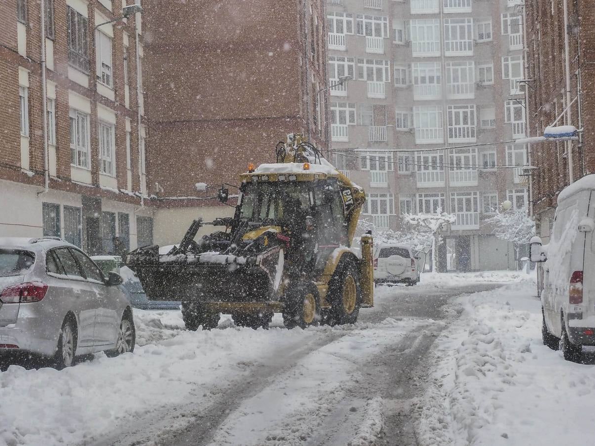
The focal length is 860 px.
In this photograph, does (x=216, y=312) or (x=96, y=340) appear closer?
(x=96, y=340)

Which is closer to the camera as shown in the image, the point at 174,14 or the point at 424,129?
the point at 174,14

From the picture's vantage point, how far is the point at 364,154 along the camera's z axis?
2625 inches

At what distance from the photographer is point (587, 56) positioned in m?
27.1

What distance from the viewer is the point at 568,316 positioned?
397 inches

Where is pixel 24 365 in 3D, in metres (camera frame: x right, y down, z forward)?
(-3.13, 1.63, 9.89)

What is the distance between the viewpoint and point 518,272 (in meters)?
58.8

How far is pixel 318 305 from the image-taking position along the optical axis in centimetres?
1585

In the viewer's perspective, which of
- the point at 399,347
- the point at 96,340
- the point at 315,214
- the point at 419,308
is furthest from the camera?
the point at 419,308

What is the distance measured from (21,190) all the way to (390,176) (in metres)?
47.5

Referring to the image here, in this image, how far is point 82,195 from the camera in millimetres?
27584

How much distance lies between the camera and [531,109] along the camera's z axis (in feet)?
133

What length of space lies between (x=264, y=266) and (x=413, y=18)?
194 feet

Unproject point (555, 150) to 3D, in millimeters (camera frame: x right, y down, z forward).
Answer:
(10085, -2844, 33741)

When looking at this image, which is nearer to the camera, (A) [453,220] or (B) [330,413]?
(B) [330,413]

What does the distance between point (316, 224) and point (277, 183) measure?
1.07m

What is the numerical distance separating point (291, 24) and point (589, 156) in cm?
1517

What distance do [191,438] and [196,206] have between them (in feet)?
100

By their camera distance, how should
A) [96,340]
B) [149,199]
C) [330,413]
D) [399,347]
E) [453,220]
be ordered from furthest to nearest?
[453,220]
[149,199]
[399,347]
[96,340]
[330,413]

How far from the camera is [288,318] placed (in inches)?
586

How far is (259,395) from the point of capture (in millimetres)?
8688

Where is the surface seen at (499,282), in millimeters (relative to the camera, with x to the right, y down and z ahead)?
(9639, 2827, 41117)

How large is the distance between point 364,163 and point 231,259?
175ft
